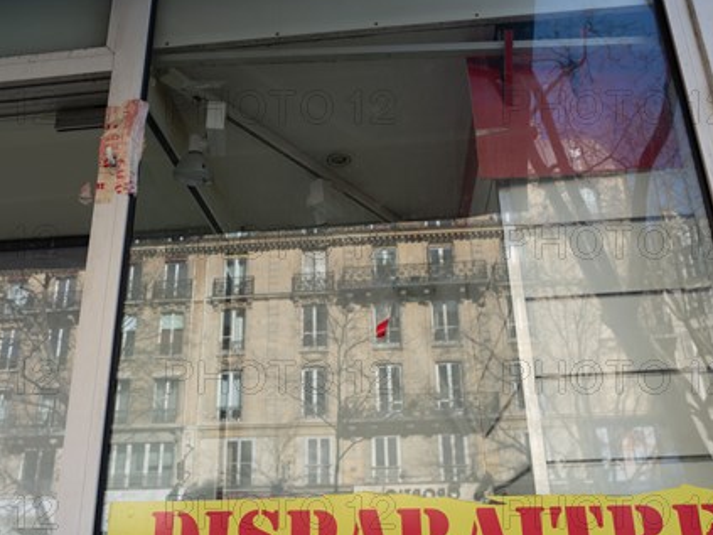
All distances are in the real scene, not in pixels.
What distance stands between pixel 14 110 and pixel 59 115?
111 mm

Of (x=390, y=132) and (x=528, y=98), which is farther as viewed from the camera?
(x=390, y=132)

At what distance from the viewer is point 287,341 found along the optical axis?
160 cm

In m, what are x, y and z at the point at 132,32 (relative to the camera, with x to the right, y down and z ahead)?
(-0.44, -0.46, 1.38)

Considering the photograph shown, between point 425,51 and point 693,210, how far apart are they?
657 mm

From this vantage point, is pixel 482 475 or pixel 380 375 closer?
pixel 482 475

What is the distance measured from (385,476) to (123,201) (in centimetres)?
71

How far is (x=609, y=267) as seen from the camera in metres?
1.29

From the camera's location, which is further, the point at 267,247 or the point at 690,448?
the point at 267,247

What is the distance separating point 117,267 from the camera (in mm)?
1183

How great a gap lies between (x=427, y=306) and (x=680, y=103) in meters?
0.78

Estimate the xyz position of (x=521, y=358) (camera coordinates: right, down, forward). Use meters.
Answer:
(0.33, 0.18, 1.43)

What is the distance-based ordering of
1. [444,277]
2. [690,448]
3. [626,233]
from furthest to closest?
[444,277]
[626,233]
[690,448]

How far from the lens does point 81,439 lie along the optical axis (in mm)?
1073

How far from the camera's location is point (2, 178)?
2.09m

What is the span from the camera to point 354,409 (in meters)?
1.55

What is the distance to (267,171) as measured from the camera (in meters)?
1.94

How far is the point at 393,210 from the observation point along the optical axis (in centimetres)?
204

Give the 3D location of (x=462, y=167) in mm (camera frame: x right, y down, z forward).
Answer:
(273, -256, 1833)

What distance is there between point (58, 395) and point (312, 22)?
101cm

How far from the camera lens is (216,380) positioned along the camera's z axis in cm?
152

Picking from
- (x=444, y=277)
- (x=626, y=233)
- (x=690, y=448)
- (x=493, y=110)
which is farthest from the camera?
(x=444, y=277)

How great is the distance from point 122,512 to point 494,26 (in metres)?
1.15
